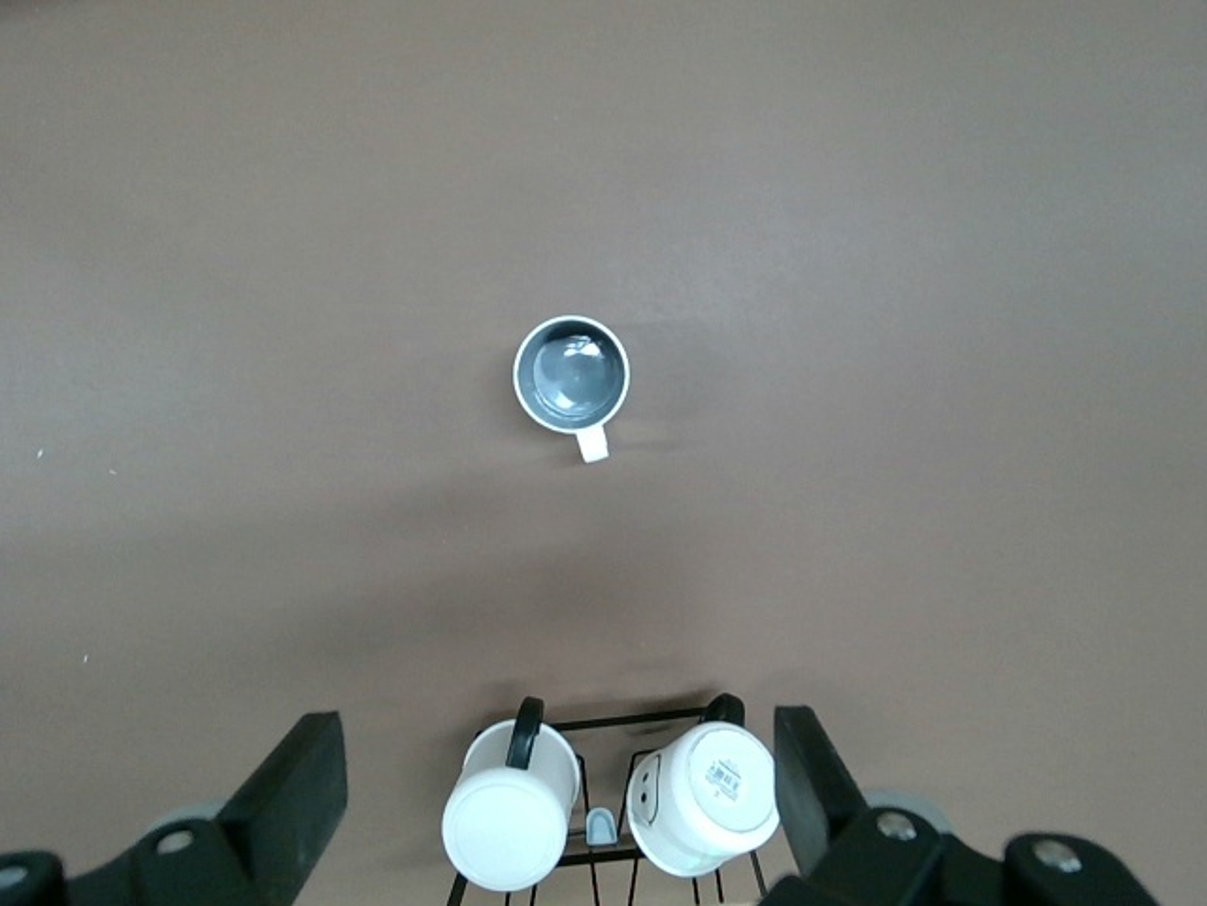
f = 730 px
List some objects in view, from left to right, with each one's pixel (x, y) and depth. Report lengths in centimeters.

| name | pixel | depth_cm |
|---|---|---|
| white mug | [506, 818] | 49.9 |
| white mug | [570, 372] | 57.7 |
| white mug | [702, 801] | 49.4 |

